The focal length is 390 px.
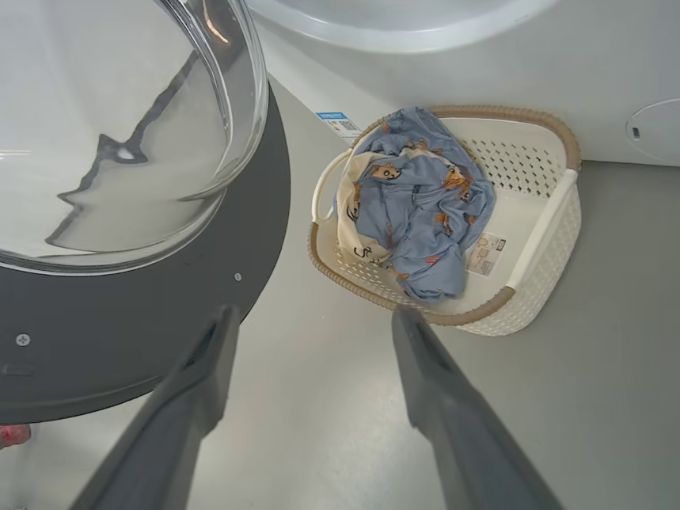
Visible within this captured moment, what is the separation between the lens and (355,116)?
0.581m

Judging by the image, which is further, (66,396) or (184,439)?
(66,396)

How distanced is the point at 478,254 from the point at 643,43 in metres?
0.274

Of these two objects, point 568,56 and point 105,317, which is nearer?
point 105,317

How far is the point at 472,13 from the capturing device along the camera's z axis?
33.4 cm

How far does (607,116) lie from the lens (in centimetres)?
36.6

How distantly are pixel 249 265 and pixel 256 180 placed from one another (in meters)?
0.090

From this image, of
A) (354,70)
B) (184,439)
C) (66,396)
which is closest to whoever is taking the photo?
(184,439)

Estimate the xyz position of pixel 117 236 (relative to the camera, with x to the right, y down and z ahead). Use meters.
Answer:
(-0.154, -0.013, 0.255)

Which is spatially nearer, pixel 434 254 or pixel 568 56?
pixel 568 56

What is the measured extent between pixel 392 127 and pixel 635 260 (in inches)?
11.48

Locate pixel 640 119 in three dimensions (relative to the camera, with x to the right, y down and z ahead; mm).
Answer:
(259, -117, 353)

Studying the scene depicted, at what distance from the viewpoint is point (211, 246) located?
0.326 metres

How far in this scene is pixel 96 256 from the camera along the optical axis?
24.8 cm

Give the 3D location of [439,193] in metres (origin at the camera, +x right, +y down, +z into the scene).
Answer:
(0.126, -0.078, 0.510)

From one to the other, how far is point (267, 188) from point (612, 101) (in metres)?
0.316

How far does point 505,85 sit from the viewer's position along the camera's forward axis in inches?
14.97

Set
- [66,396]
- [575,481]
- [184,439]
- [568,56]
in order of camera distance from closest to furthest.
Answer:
[184,439], [66,396], [568,56], [575,481]

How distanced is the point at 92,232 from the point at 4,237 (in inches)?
1.90

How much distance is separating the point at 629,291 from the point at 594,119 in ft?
0.560

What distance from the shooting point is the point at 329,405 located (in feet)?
1.890

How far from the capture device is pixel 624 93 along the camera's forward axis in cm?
33.1

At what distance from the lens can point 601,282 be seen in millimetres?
422
